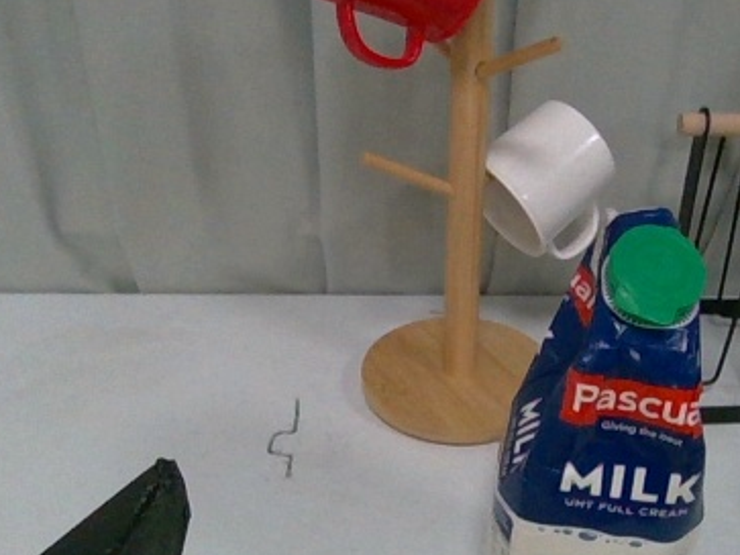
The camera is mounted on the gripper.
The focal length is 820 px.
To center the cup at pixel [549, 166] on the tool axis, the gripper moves 0.059 m right and 0.095 m down.
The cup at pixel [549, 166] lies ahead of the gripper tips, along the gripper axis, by 0.360 m.
